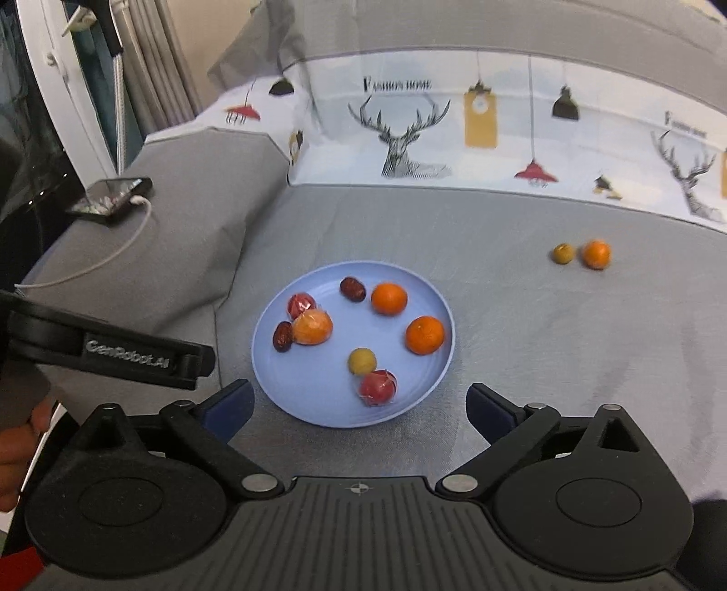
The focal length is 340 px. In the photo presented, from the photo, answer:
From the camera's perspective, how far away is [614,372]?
0.266 meters

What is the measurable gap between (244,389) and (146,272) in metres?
0.254

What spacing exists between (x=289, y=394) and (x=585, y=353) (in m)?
0.296

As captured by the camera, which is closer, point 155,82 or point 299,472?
point 299,472

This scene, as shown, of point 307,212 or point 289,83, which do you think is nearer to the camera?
point 307,212

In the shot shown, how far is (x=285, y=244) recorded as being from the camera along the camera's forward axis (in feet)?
1.534

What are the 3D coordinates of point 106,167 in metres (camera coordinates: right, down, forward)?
(-0.821, -0.441, 0.797)

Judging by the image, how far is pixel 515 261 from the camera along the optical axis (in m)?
0.389

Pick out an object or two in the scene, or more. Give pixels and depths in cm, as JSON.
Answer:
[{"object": "light blue plate", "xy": [318, 396], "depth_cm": 30.4}, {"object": "phone", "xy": [112, 200], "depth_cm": 30.6}, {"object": "small green fruit", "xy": [564, 253], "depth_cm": 36.5}, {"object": "loose orange", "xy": [596, 253], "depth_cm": 34.5}]

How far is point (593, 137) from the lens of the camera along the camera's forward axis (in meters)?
0.464

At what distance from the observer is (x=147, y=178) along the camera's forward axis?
32.6 cm

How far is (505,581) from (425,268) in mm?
383

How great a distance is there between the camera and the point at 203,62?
2.514 feet

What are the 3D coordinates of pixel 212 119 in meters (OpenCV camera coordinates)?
(-0.247, -0.308, 0.464)

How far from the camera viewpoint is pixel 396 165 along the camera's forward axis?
1.879 feet

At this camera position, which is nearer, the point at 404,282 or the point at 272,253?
the point at 404,282

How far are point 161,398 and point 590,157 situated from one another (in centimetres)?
74.0

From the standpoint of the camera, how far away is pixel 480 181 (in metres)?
0.514
